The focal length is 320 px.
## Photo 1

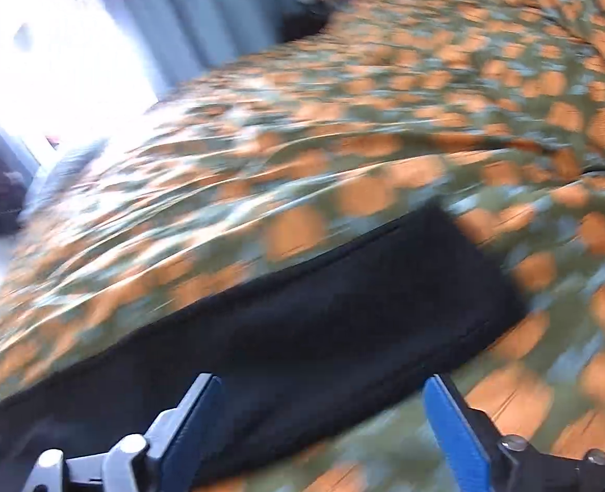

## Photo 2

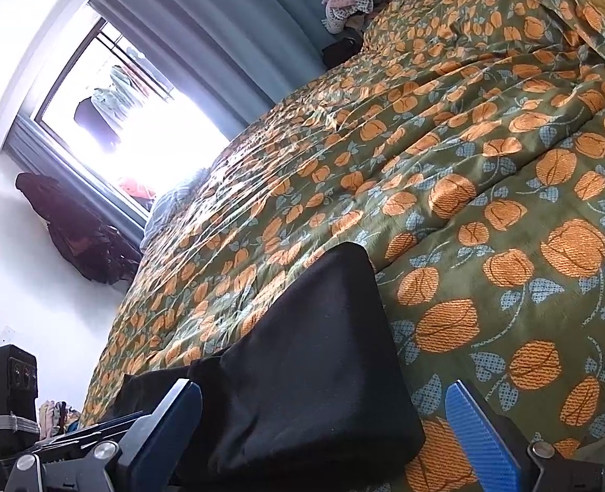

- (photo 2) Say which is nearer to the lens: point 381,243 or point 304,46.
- Point 381,243
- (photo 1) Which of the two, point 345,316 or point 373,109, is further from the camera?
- Point 373,109
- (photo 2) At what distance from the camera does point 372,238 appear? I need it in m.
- Roughly 0.291 metres
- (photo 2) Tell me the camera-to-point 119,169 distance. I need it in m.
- Roughly 2.930 metres
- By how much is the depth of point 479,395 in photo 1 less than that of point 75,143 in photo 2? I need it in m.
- 2.407 metres
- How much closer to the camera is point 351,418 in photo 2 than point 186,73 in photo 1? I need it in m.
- 1.693 metres
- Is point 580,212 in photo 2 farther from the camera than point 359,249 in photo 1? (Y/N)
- N
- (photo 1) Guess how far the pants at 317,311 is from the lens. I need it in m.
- Roughly 0.228 metres
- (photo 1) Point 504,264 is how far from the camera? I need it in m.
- Roughly 0.190 metres
